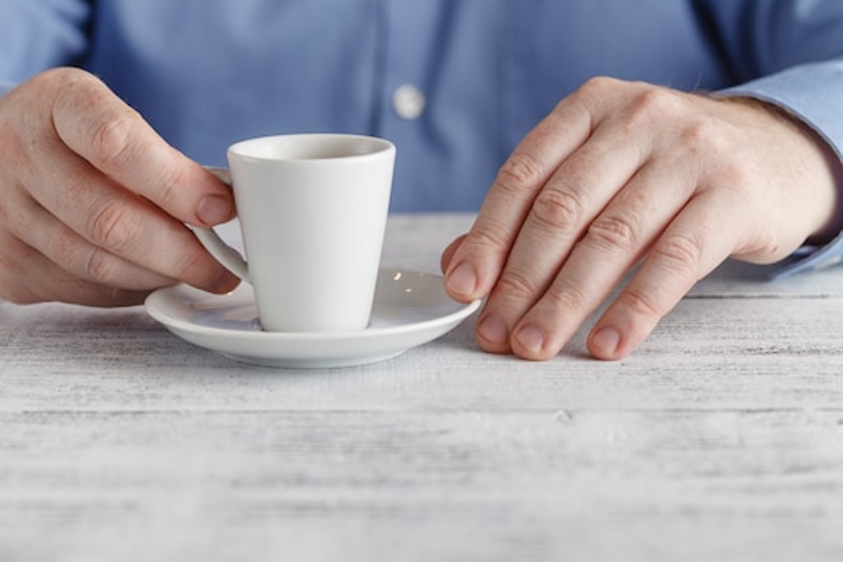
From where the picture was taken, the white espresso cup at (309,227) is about 24.2 in away.
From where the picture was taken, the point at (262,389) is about 23.9 in away.
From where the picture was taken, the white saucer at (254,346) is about 23.7 in away.
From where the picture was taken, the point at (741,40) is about 39.7 in away.
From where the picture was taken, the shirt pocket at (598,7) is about 39.3 in away.
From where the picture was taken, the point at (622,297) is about 25.5 in away.
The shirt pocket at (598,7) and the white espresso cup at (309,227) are 16.9 in apart.
